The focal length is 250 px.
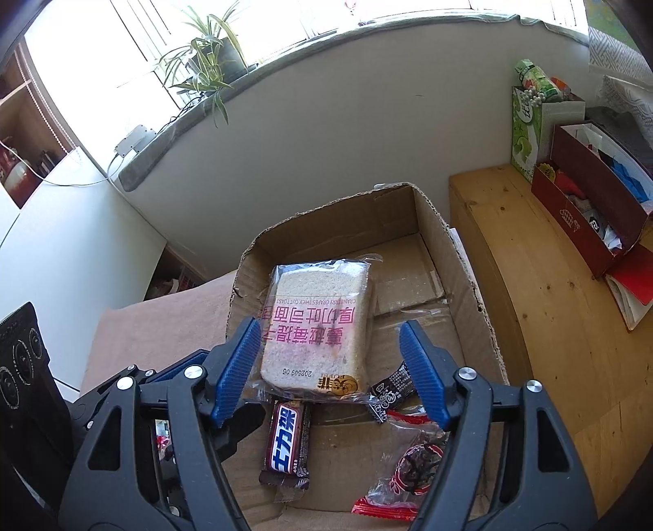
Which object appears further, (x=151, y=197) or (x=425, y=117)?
(x=151, y=197)

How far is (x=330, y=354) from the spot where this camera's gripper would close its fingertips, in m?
0.04

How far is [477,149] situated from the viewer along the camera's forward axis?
1.795 ft

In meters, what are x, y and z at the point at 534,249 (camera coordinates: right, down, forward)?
(0.444, -0.018, 0.406)

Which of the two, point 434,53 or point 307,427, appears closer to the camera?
point 307,427

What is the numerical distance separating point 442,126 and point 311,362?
0.60 metres

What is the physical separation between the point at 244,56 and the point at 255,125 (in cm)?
17.4

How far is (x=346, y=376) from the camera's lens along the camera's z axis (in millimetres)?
149

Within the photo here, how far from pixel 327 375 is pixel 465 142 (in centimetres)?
64.4

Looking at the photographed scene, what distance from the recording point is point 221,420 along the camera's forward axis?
6.3 cm

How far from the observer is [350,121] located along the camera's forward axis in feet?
1.67

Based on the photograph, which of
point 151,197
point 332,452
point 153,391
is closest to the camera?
point 153,391

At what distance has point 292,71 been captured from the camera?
41.5 cm

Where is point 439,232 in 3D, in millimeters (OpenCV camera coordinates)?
(81, -18, 168)

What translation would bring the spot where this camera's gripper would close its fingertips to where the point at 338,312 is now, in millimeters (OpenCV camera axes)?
(7, 3, 49)

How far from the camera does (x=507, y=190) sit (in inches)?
20.47

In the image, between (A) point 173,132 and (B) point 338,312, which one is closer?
(B) point 338,312

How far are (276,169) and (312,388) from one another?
559 mm

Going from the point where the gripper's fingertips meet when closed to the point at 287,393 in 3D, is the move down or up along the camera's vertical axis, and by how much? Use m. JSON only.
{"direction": "down", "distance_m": 0.063}

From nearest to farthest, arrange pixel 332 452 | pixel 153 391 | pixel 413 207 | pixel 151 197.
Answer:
pixel 153 391
pixel 332 452
pixel 413 207
pixel 151 197

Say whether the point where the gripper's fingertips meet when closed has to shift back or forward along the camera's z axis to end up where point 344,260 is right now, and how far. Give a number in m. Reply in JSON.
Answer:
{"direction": "forward", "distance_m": 0.077}

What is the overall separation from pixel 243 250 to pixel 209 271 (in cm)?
22.0

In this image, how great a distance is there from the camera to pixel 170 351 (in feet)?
0.94

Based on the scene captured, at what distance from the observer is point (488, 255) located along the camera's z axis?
470mm

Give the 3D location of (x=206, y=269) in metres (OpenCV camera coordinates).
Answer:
(-0.478, 0.045, 0.915)

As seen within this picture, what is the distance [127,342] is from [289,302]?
1.289 ft

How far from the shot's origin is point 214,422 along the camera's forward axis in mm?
60
